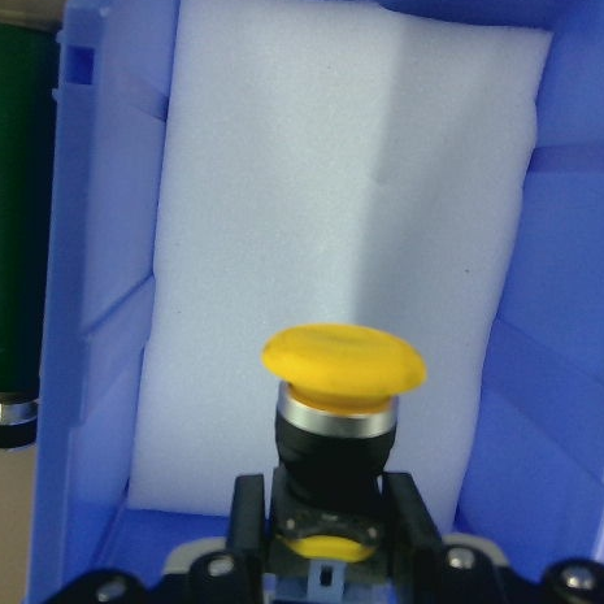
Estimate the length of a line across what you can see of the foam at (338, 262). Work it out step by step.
True size ≈ 16.8 cm
Edges: (156, 241), (502, 281)
Size in pixels = √((502 − 156)² + (281 − 241)²) = 348 px
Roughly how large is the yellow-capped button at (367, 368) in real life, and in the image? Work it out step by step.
True size ≈ 3.9 cm
Edges: (268, 368), (425, 368)
Size in pixels = 425 − 268 = 157 px
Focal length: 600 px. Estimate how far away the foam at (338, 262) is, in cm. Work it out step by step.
Distance = focal length × true size / size in pixels = 600 × 16.8 / 348 = 29.0 cm
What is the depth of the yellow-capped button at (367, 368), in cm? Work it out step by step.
Distance = focal length × true size / size in pixels = 600 × 3.9 / 157 = 14.9 cm
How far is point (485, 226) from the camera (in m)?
0.289
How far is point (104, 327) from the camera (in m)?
0.205
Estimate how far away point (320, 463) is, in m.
0.143
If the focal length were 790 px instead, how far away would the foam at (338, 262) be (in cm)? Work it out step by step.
Distance = focal length × true size / size in pixels = 790 × 16.8 / 348 = 38.1 cm
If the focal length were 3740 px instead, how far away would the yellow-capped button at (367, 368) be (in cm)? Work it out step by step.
Distance = focal length × true size / size in pixels = 3740 × 3.9 / 157 = 92.9 cm
